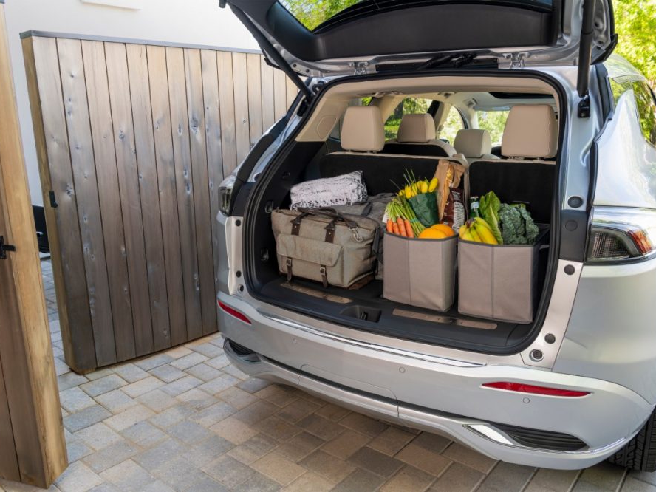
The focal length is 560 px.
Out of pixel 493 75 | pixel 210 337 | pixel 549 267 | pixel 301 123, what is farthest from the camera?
pixel 210 337

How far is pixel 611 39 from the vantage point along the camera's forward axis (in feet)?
5.94

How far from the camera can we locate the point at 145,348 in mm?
3534

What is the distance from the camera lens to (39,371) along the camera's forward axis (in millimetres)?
2175

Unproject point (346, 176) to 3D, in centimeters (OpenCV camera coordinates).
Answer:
(10, -36, 294)

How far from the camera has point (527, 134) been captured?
2.30 m

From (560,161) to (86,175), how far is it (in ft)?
8.07

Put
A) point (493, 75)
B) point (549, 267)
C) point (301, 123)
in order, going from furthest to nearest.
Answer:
point (301, 123) > point (493, 75) > point (549, 267)

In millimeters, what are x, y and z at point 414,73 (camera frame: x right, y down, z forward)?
(350, -696, 2255)

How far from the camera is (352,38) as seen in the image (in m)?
2.24

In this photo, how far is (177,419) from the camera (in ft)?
9.18

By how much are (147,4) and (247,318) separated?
15.9 feet

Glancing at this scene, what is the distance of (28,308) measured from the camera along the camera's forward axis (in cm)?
212

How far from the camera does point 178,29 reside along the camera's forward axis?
20.7 ft

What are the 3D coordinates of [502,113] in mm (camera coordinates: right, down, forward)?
(1625, -1233, 5203)

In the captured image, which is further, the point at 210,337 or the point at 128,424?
the point at 210,337

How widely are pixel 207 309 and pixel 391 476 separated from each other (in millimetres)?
1942

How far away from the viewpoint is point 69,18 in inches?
209

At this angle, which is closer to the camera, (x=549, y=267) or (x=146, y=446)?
(x=549, y=267)

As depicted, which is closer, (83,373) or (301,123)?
(301,123)

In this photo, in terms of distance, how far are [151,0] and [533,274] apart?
18.1 ft

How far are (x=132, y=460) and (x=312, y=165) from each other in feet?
5.72

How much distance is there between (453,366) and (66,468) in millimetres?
1725
